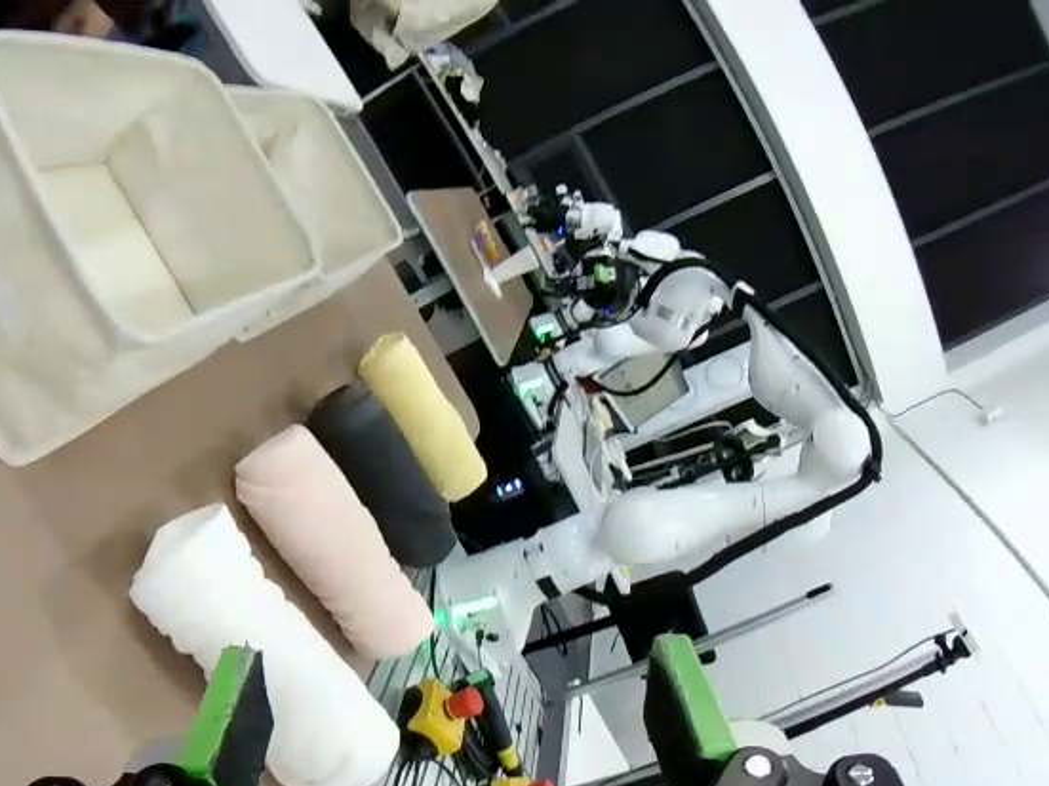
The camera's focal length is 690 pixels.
How far should the jaws open to grab the pinkish-cream towel? Tell me briefly.
Maybe 7.6 cm.

Figure out the length of the pinkish-cream towel. Tell me briefly.
21.0 cm, roughly.

